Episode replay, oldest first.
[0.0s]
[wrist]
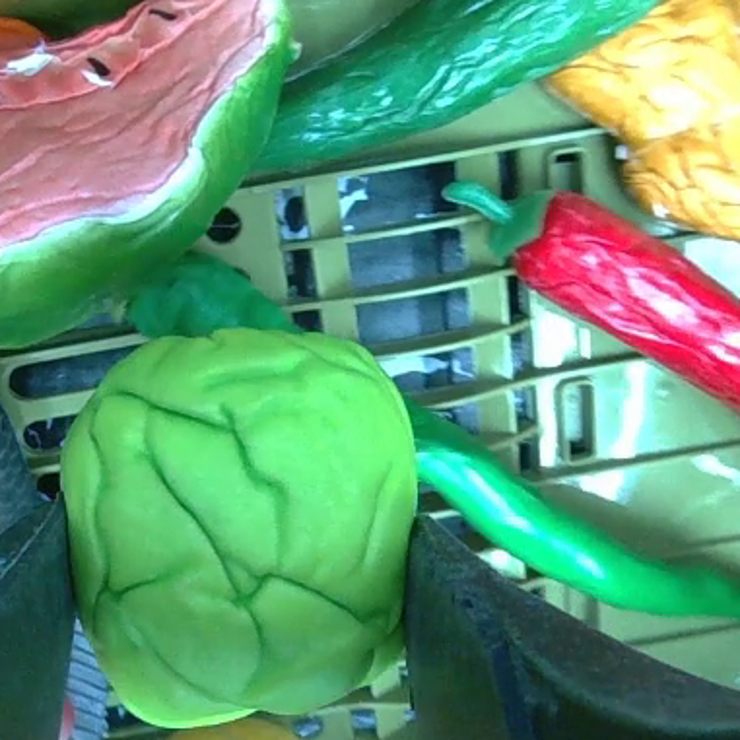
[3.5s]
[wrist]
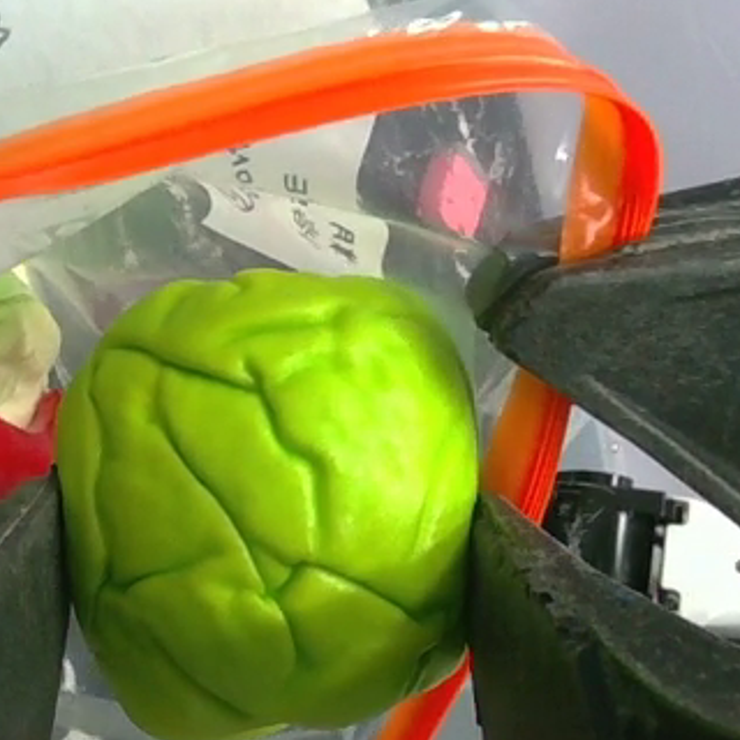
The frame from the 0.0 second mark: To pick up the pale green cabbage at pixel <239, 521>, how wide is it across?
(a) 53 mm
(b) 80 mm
(a)
